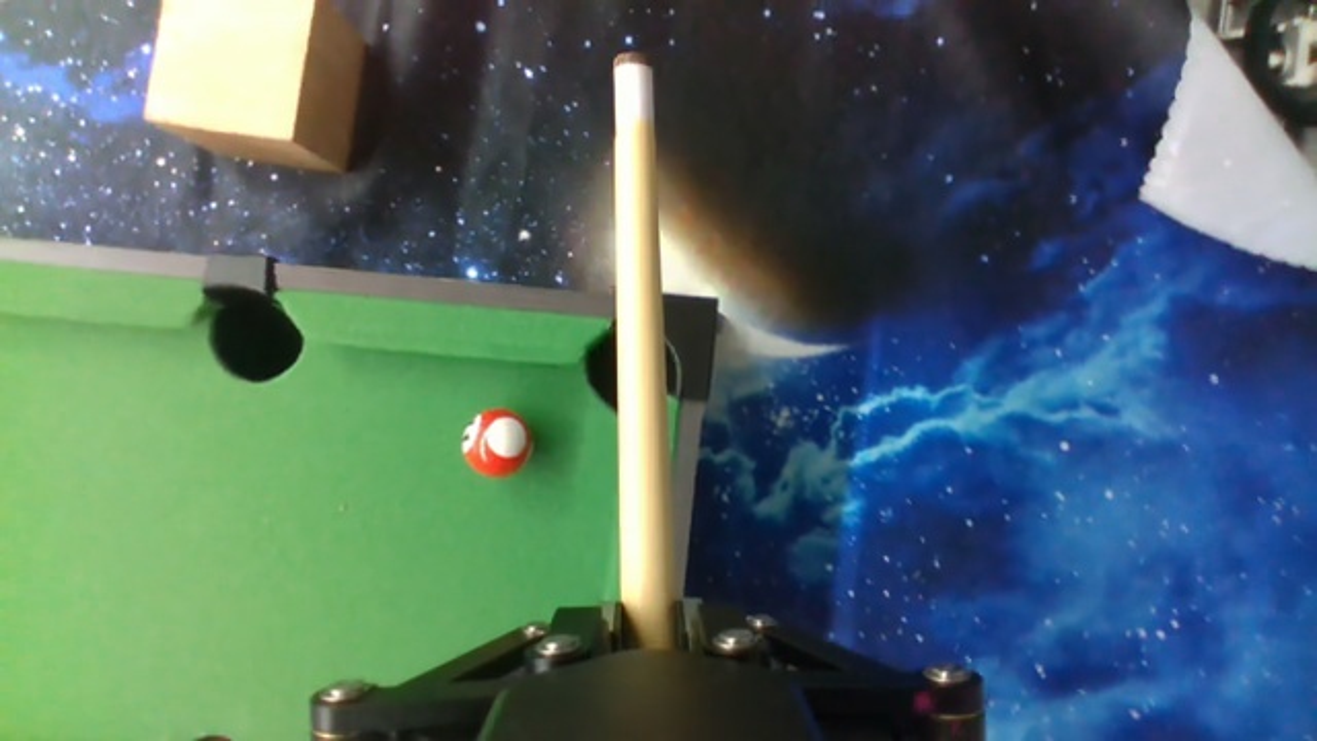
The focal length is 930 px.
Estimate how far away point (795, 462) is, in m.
0.408
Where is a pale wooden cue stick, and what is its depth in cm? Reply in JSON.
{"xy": [647, 542], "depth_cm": 16.6}
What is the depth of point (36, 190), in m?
0.410
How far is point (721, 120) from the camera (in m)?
0.408
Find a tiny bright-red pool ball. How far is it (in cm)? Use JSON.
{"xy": [496, 435], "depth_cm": 33.0}
